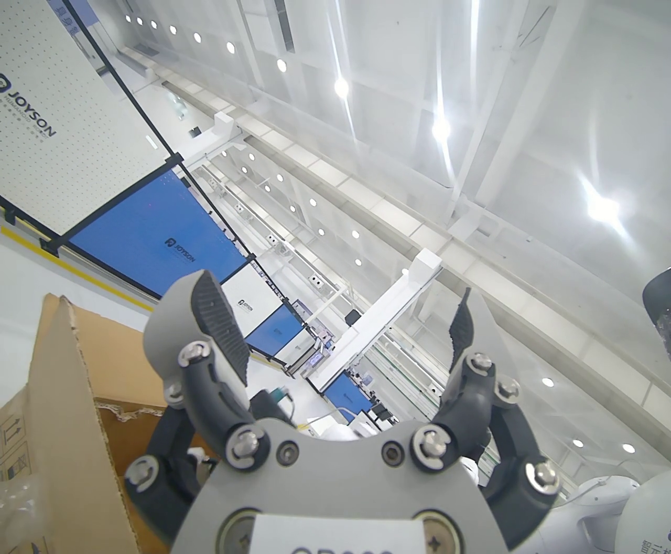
Would point <238, 208> be more than 5 meters from the camera in this shot?
Answer:
yes
Which one is closer up, point <521, 160> or point <273, 262>?
Answer:
point <521, 160>
Report the depth value at point <130, 108>.
Answer:
about 1.73 meters
What's the distance to point <294, 349> from the camera position?
Answer:
about 6.03 meters
How far does the camera sit from point <107, 411>?
Answer:
about 0.30 meters
What's the distance to point <316, 26> from the camera position?
Answer:
about 7.51 meters
Compute the norm of the vector from point <294, 349> to point <107, 411>.
Answer:
about 6.01 meters
